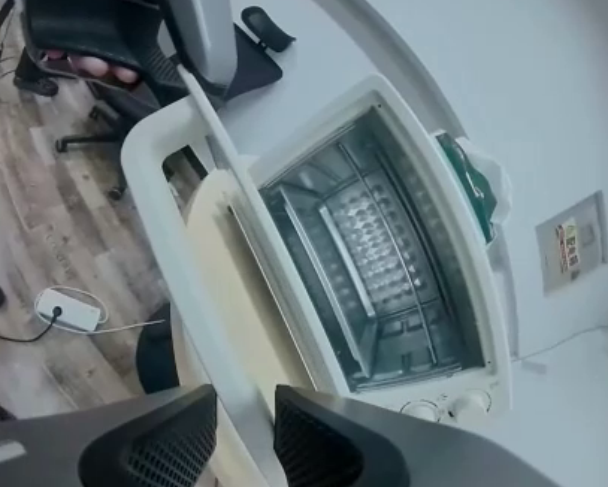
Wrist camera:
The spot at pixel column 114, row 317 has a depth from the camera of 24.5 in.
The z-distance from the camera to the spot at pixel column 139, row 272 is 31.8 in.
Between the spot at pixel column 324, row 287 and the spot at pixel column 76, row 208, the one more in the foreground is the spot at pixel column 324, row 287.
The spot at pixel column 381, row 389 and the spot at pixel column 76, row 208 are 46.7 in apart.
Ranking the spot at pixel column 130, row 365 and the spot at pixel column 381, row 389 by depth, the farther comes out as the spot at pixel column 130, row 365.
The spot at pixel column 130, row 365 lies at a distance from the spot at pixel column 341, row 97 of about 38.0 in.
